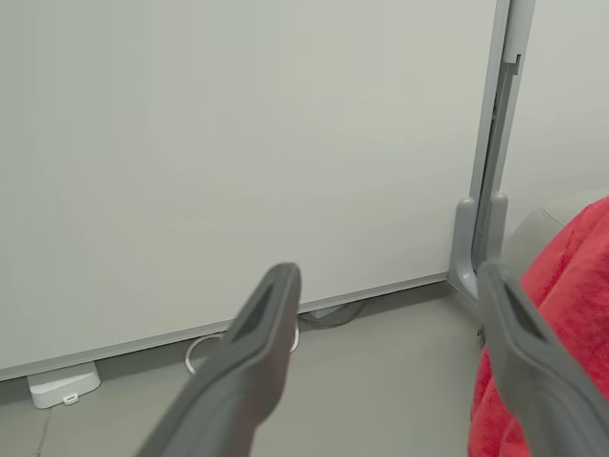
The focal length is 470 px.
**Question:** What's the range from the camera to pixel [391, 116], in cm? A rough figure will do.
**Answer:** 75

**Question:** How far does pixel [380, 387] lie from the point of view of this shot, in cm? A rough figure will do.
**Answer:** 77

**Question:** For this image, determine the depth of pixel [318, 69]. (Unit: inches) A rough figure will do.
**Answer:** 27

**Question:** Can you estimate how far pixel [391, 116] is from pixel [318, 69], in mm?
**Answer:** 140

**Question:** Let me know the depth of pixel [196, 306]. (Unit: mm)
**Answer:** 808

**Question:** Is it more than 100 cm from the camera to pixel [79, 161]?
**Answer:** No

